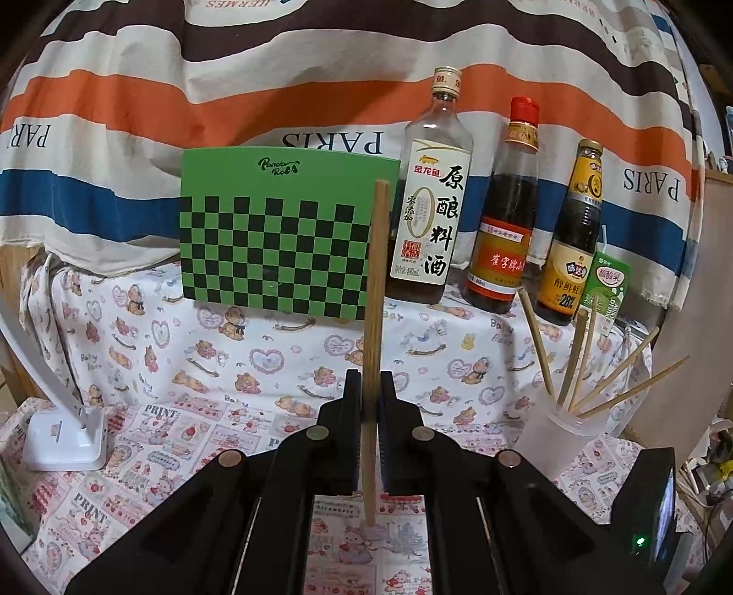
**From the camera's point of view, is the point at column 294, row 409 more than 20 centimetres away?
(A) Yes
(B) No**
A

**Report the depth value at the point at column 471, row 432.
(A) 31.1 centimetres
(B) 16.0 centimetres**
A

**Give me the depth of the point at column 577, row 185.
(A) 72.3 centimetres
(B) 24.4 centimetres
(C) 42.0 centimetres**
B

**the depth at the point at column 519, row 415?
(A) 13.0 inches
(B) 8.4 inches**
A

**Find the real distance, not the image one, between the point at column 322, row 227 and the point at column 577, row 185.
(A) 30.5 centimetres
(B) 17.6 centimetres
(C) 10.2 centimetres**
A

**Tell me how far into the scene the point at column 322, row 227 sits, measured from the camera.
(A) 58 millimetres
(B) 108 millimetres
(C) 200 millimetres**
C

